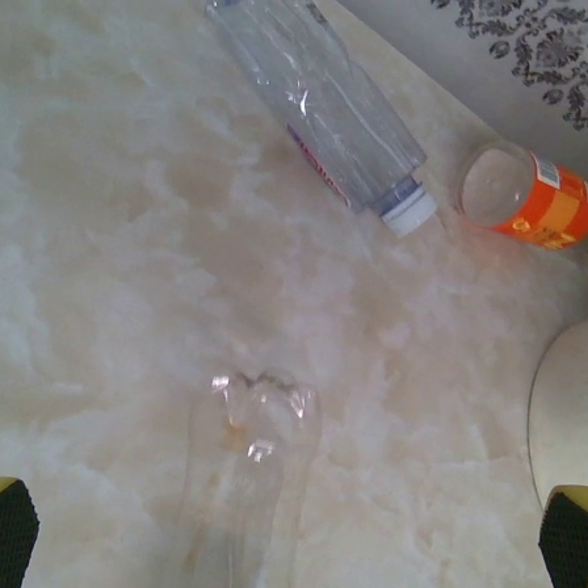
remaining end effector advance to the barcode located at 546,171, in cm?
28.0 cm
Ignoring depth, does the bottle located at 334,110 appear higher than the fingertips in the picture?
yes
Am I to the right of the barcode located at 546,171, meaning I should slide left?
no
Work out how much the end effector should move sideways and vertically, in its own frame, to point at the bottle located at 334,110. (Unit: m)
0.027 m to the right; 0.049 m up
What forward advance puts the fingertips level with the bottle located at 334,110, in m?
0.254 m
